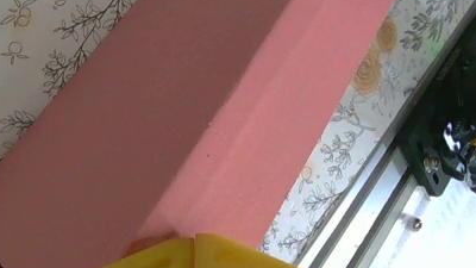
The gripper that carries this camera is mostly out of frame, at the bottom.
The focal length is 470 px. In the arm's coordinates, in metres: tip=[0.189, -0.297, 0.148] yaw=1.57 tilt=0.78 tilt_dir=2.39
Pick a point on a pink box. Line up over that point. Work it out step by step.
Pink box: pixel (185, 129)
Where the gripper would land: (19, 190)
Gap right in the image ≈ 0.008 m
Gap up in the image ≈ 0.026 m
Image right, in the arm's axes = (cos(yaw), sin(yaw)) = (cos(1.57), sin(1.57)) = (0.001, 1.000)
Image up, in the arm's axes = (-sin(yaw), cos(yaw)) = (-1.000, 0.001)
Move = gap right · image right + gap up · image up = 0.008 · (0.001, 1.000) + 0.026 · (-1.000, 0.001) = (-0.026, 0.008) m
New position = tip + move = (0.189, -0.297) + (-0.026, 0.008) = (0.163, -0.289) m
Distance to move = √((-0.026)² + 0.008²) = 0.027 m
Lined up already (within 0.02 m)? 0.027 ≥ 0.02, so no
